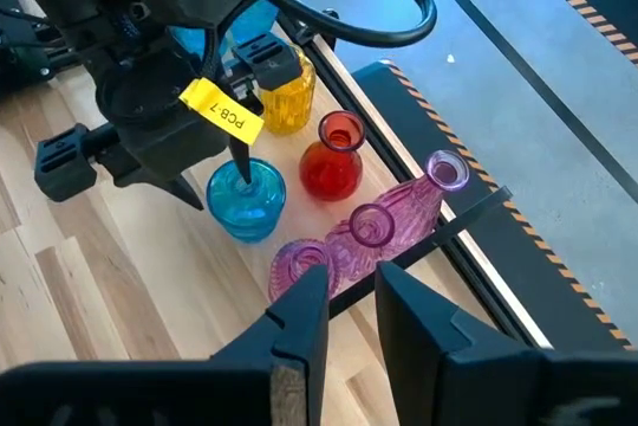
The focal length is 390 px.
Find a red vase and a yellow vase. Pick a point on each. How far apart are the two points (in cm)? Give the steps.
Red vase: at (330, 160), depth ≈ 37.4 cm
Yellow vase: at (286, 101), depth ≈ 39.4 cm
Gap in the image plane ≈ 7.7 cm
Depth gap = 39.4 - 37.4 = 2.0 cm
Total distance = √(gap in the image plane² + depth gap²) = √(7.7² + 2.0²) = 8.0 cm
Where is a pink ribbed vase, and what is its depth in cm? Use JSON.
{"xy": [411, 201], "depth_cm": 32.8}
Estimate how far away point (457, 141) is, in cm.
155.0
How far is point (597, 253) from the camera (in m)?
1.452
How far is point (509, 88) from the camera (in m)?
1.693
